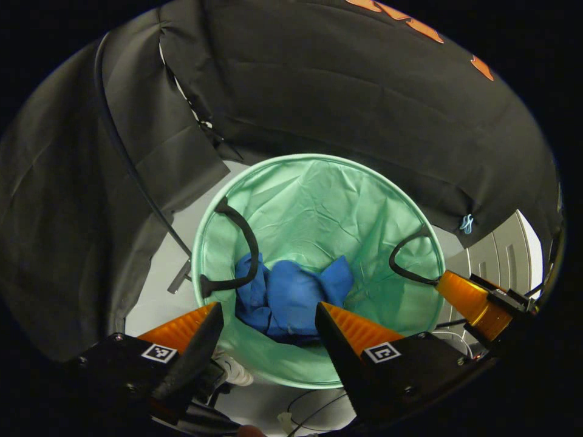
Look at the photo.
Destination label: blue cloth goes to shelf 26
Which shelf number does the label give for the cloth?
Shelf 26
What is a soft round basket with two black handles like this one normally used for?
Holding laundry
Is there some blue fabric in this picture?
Yes, there is blue fabric in the picture.
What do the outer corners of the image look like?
Dark, almost black
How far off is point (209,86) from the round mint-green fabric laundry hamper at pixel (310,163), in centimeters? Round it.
69
